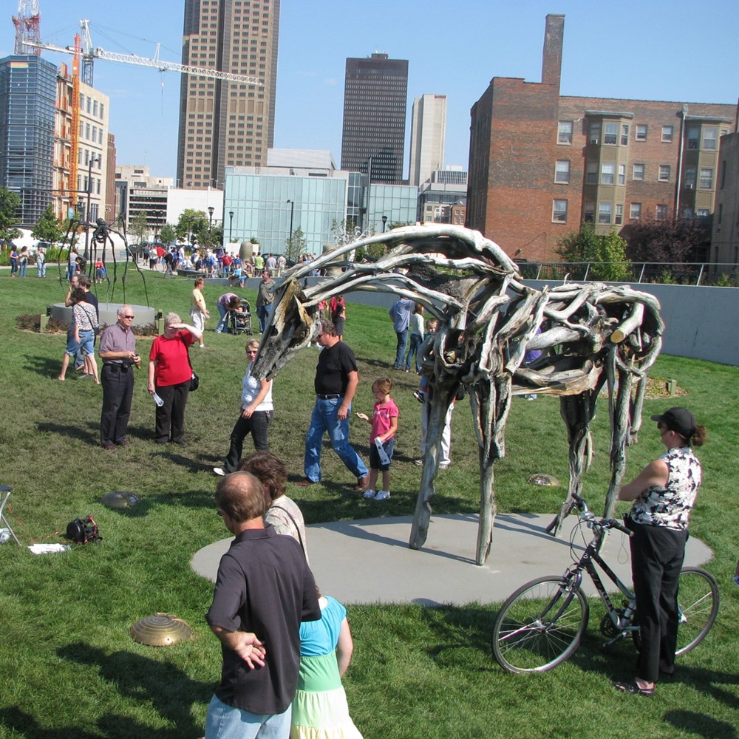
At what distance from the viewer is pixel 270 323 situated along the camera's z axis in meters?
6.67

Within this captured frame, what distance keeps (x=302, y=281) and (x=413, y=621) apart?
2.87 metres

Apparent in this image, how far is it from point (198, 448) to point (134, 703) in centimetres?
686

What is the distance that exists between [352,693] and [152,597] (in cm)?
200

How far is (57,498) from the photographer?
887 cm

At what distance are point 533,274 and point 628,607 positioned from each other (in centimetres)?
2581

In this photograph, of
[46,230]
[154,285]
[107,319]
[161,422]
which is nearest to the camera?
[161,422]

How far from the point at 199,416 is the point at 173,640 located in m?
7.95

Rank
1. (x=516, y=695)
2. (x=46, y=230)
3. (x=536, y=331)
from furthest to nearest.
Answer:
(x=46, y=230)
(x=536, y=331)
(x=516, y=695)

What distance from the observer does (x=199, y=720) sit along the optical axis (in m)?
4.82

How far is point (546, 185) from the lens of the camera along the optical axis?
5509 centimetres

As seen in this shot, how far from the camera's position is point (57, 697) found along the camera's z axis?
4852 millimetres

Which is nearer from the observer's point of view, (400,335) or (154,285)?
(400,335)

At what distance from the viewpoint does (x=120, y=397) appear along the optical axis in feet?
36.5

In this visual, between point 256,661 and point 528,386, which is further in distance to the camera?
point 528,386

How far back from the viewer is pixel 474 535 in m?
8.49

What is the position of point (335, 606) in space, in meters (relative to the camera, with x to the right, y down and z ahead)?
(-0.16, 1.14, 3.92)

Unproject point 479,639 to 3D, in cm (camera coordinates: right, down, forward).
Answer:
(82, 200, 604)

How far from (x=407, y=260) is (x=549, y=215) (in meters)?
50.7

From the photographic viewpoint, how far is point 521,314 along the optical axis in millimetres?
7207

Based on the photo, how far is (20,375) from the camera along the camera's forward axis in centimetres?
1431

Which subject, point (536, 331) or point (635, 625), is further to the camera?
point (536, 331)

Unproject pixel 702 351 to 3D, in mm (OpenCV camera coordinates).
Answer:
(9946, -541, 24344)
